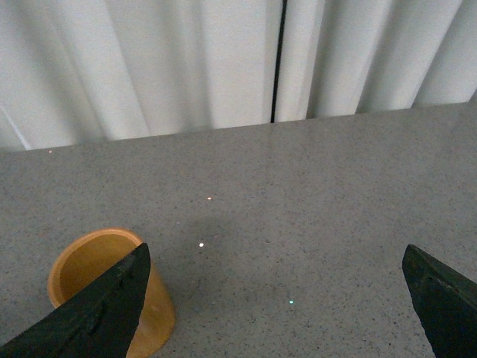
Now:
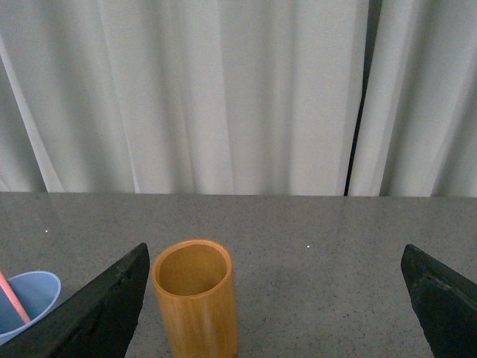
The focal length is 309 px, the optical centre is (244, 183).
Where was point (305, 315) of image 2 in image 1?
[239, 268]
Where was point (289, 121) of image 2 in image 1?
[200, 43]
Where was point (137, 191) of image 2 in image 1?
[27, 147]
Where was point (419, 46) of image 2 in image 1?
out of view
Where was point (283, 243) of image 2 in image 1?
[211, 189]
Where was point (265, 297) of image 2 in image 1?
[197, 256]
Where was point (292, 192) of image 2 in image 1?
[215, 126]
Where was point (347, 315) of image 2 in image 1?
[281, 259]
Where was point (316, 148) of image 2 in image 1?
[235, 75]
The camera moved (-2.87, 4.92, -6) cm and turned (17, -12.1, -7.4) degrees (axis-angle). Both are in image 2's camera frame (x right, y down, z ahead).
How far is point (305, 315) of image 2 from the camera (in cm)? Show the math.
In image 1: (239, 268)
Lens distortion: small
Corrected for the turn = (239, 268) rotated by (-17, 12.1, 7.4) degrees = (290, 384)
Disparity in y = 384 - 315 = 69 px
Pixels from centre = 384 - 183 = 201 px
Depth = (focal length · move down - pixels from centre · move ahead) / disparity = (309 · 4.92 - 201 · (-6)) / 69 = (1520.28 - (-1206)) / 69 = 2726.28 / 69 = 39.5 cm
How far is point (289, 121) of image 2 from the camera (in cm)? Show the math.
In image 1: (200, 43)
Lens distortion: small
Corrected for the turn = (200, 43) rotated by (-17, 12.1, 7.4) degrees = (278, 143)
Disparity in y = 143 - 121 = 22 px
Pixels from centre = 143 - 183 = -40 px
Depth = (focal length · move down - pixels from centre · move ahead) / disparity = (309 · 4.92 - (-40) · (-6)) / 22 = (1520.28 - 240) / 22 = 1280.28 / 22 = 58.2 cm
